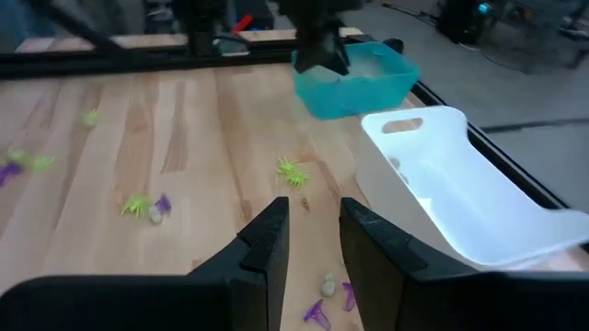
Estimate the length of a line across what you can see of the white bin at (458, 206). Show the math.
Real size ≈ 19.6 cm
Opposite edges: (365, 118), (537, 258)
Size in the image = √((537 − 365)² + (258 − 118)²) = 222 px
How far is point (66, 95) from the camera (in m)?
0.480
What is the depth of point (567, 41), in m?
2.791
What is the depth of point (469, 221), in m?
0.335
